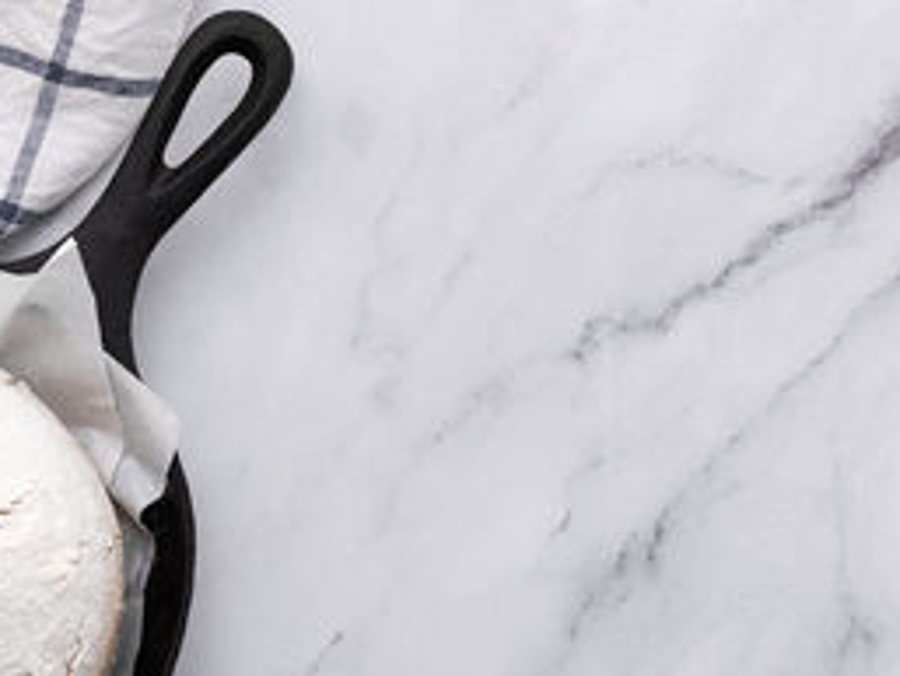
(1) How much distance separates the camera from the cast iron skillet?
Solution: 1134 millimeters
(2) Tell me the distance from the viewpoint to the skillet hanging hole.
Solution: 1164 millimeters
(3) Give me the depth of point (513, 502).
Solution: 1204 millimeters
(4) The cast iron skillet located at (113, 292) and the skillet hanging hole located at (208, 106): distance?
Solution: 86 millimeters
(5) Find the distance between point (379, 194) and point (894, 569).
Solution: 257 millimeters
